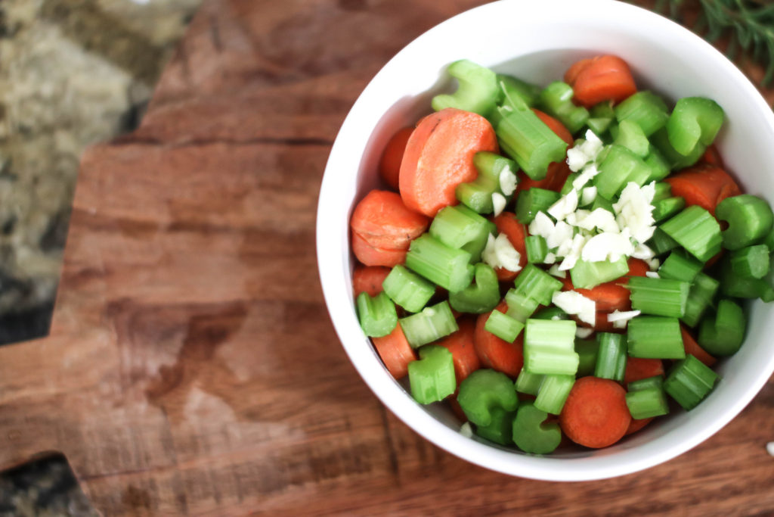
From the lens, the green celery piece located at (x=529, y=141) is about 29.6 cm away.
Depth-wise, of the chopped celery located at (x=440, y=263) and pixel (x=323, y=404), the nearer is the chopped celery located at (x=440, y=263).
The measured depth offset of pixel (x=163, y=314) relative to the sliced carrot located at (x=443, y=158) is 5.9 cm.
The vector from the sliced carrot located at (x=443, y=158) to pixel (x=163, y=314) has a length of 13.2 cm.
